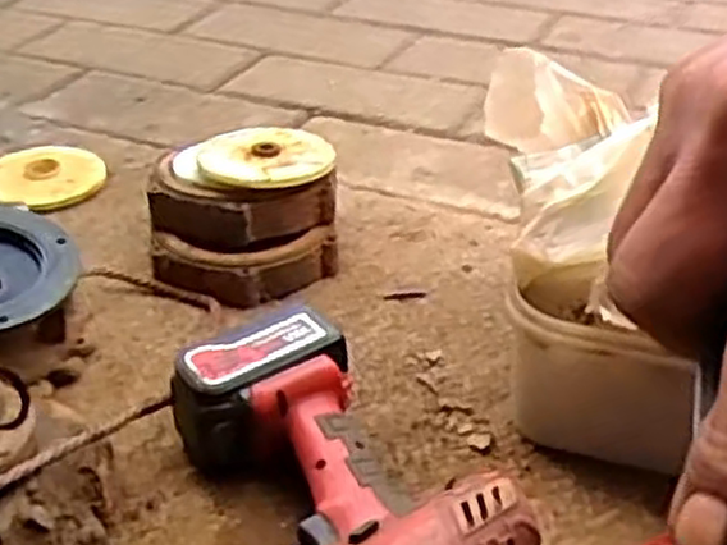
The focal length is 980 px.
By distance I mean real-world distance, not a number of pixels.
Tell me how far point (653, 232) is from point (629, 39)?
1077 mm

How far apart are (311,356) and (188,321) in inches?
6.77

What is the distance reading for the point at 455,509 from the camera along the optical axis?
19.79 inches

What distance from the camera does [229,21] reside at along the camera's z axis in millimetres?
1315

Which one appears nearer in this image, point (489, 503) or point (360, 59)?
point (489, 503)

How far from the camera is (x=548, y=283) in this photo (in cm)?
57.5

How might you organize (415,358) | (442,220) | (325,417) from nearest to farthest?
(325,417) → (415,358) → (442,220)

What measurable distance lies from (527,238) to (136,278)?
34.9 cm

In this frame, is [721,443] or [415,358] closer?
[721,443]

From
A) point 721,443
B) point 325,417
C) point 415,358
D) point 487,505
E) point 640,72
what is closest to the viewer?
point 721,443

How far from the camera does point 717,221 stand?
0.220 m

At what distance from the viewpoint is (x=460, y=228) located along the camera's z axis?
841 mm

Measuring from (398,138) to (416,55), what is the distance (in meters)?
0.252

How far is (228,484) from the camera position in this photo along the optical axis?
0.590m

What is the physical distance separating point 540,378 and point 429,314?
164 mm

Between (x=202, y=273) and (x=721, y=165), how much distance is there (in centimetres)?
55.8

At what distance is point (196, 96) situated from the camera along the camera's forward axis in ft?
3.588

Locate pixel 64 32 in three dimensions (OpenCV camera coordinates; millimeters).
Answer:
(-399, -321, 1300)

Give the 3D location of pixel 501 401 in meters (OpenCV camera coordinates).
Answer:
(0.091, 0.085, 0.656)

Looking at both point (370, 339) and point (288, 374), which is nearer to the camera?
point (288, 374)

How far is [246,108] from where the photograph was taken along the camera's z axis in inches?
41.71

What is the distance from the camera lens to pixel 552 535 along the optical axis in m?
0.559

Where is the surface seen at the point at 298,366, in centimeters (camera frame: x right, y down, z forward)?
(-3.8, 5.6, 58.1)
